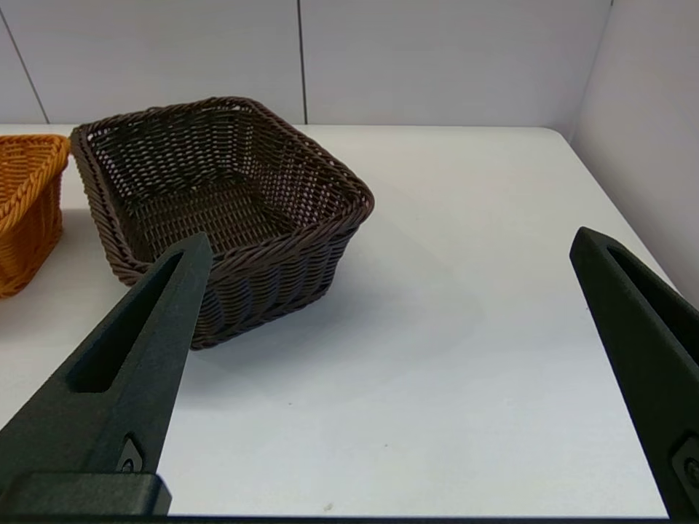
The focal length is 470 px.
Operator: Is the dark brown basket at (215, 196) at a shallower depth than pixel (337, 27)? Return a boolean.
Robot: True
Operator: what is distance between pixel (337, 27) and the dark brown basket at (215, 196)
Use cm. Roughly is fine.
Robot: 30 cm
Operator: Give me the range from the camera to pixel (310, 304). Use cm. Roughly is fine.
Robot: 42 cm
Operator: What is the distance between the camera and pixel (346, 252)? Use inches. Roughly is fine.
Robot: 19 in
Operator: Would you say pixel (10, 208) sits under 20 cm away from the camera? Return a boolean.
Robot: False
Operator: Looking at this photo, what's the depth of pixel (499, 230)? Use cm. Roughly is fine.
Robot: 51 cm
